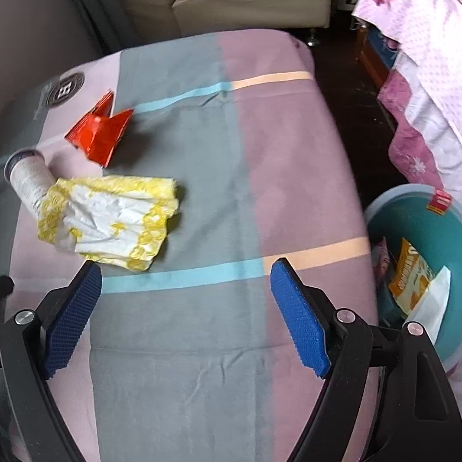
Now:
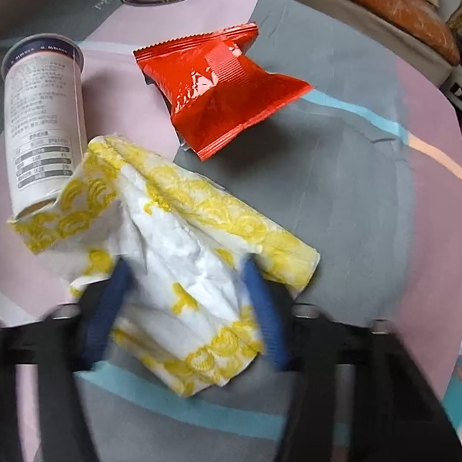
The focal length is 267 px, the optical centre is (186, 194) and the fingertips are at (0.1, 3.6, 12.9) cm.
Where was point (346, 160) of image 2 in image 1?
[186, 125]
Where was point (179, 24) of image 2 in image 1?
[81, 105]
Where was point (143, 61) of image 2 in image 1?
[71, 139]
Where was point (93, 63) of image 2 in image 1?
[49, 153]
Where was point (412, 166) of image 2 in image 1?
[236, 100]
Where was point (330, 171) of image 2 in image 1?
[178, 136]
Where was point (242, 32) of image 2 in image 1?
[103, 100]
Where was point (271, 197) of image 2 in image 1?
[150, 166]
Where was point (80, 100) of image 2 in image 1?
[49, 172]
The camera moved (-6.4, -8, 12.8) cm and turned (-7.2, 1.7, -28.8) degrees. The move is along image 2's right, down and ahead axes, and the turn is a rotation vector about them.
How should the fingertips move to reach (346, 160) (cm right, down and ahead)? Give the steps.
In image 1: (186, 125)
Lens distortion: too large to triangulate
Depth ≈ 14.3 cm
Right of the camera ≈ 9.9 cm
Down from the camera ≈ -2.1 cm
Offset = (right, down, depth) - fingertips = (9.9, -2.1, 14.3) - (0.1, 3.6, 12.9) = (9.8, -5.7, 1.4) cm
Would the fingertips close on that exact spot? no
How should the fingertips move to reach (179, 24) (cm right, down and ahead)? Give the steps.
In image 1: (81, 105)
Lens distortion: too large to triangulate
Depth ≈ 20.2 cm
Right of the camera ≈ -0.7 cm
Down from the camera ≈ -15.2 cm
Offset = (right, down, depth) - fingertips = (-0.7, -15.2, 20.2) - (0.1, 3.6, 12.9) = (-0.8, -18.8, 7.3) cm
Would the fingertips close on that exact spot? no
